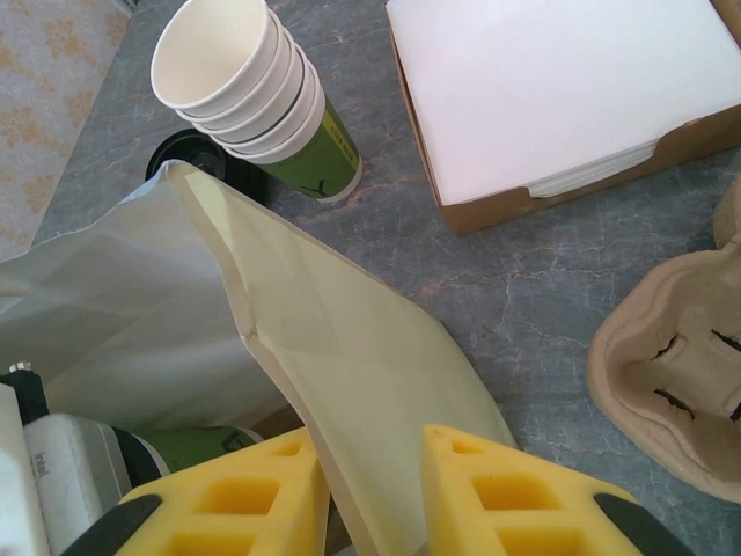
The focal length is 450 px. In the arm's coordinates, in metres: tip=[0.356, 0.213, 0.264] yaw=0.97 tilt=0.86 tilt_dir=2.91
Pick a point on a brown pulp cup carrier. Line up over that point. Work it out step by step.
Brown pulp cup carrier: pixel (665, 353)
Where the gripper would land: (377, 444)
Offset right in the picture ≈ 0.090 m
Offset up in the picture ≈ 0.042 m
Picture right, in the arm's axes = (cos(yaw), sin(yaw)) = (cos(0.97), sin(0.97)) = (0.565, 0.825)
Picture up, in the arm's axes = (-sin(yaw), cos(yaw)) = (-0.825, 0.565)
Move = offset right * picture right + offset up * picture up = 0.090 * (0.565, 0.825) + 0.042 * (-0.825, 0.565) = (0.016, 0.098) m
New position = tip + move = (0.356, 0.213) + (0.016, 0.098) = (0.372, 0.311) m
Distance to move = sqrt(0.016^2 + 0.098^2) = 0.099 m
Lined up before the move (within 0.02 m)? 0.099 >= 0.02, so no
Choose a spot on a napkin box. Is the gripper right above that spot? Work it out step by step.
Napkin box: pixel (706, 136)
Where the gripper would land: (377, 444)
Offset right in the picture ≈ 0.138 m
Offset up in the picture ≈ 0.176 m
Picture right, in the arm's axes = (cos(yaw), sin(yaw)) = (cos(0.97), sin(0.97)) = (0.565, 0.825)
Picture up, in the arm's axes = (-sin(yaw), cos(yaw)) = (-0.825, 0.565)
Move = offset right * picture right + offset up * picture up = 0.138 * (0.565, 0.825) + 0.176 * (-0.825, 0.565) = (-0.067, 0.213) m
New position = tip + move = (0.356, 0.213) + (-0.067, 0.213) = (0.289, 0.426) m
Distance to move = sqrt((-0.067)^2 + 0.213^2) = 0.223 m
Lined up (within 0.02 m)? 0.223 >= 0.02, so no
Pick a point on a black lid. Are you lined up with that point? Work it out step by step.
Black lid: pixel (189, 145)
Where the gripper would land: (377, 444)
Offset right in the picture ≈ -0.264 m
Offset up in the picture ≈ 0.256 m
Picture right, in the arm's axes = (cos(yaw), sin(yaw)) = (cos(0.97), sin(0.97)) = (0.565, 0.825)
Picture up, in the arm's axes = (-sin(yaw), cos(yaw)) = (-0.825, 0.565)
Move = offset right * picture right + offset up * picture up = -0.264 * (0.565, 0.825) + 0.256 * (-0.825, 0.565) = (-0.360, -0.073) m
New position = tip + move = (0.356, 0.213) + (-0.360, -0.073) = (-0.004, 0.140) m
Distance to move = sqrt((-0.360)^2 + (-0.073)^2) = 0.367 m
Lined up (within 0.02 m)? 0.367 >= 0.02, so no
